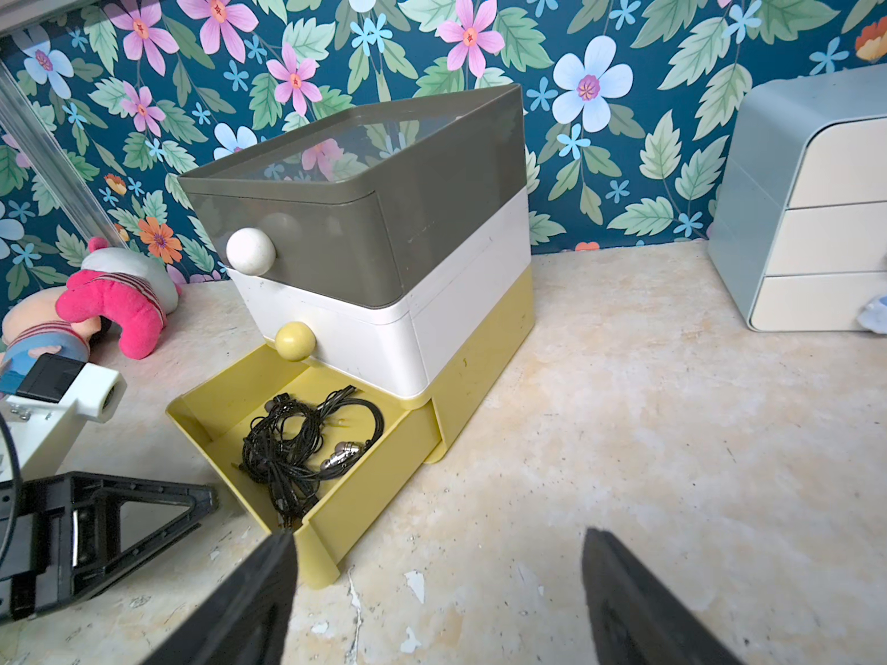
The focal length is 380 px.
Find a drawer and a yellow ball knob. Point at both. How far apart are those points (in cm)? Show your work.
Drawer: at (827, 239), depth: about 29.2 cm
Yellow ball knob: at (294, 341), depth: about 28.2 cm
Offset across the image: about 40.9 cm
Depth offset = 29.2 - 28.2 = 1.0 cm
Distance = sqrt(offset across the image^2 + depth offset^2) = sqrt(40.9^2 + 1.0^2) = 40.9 cm
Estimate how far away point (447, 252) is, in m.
0.25
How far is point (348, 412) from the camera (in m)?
0.36
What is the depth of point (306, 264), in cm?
24.4
